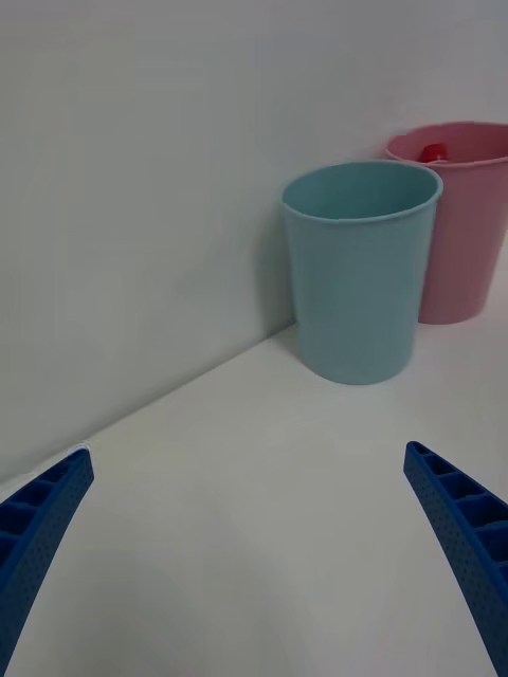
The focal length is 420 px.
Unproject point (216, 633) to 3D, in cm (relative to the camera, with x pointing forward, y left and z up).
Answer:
(31.9, 2.8, -22.6)

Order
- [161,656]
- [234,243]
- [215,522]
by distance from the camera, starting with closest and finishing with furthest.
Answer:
[161,656]
[215,522]
[234,243]

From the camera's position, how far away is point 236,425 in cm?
49.0

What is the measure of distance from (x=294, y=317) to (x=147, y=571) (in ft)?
1.278

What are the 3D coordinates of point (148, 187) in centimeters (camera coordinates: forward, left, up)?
(42.0, 10.5, 15.5)

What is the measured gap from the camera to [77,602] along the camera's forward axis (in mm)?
359

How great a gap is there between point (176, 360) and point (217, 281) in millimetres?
116

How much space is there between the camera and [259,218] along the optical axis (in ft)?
1.675

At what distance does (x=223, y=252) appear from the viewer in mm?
506

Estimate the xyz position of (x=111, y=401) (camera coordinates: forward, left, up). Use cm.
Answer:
(52.1, 17.7, -7.6)

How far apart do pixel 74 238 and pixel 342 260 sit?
262 mm

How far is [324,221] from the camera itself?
380 millimetres

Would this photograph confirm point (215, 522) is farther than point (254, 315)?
No

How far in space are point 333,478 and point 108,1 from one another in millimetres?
463

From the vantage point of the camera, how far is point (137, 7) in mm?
346

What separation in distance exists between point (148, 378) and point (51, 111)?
308 millimetres

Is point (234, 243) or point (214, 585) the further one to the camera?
point (234, 243)

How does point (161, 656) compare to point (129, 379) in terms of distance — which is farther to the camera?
point (129, 379)

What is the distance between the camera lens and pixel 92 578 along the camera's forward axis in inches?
14.73

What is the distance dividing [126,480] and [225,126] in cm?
39.5

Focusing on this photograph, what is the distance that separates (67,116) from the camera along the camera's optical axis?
1.162 ft

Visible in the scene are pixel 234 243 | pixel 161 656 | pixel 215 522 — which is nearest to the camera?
pixel 161 656

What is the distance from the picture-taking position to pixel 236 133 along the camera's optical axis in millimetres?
441
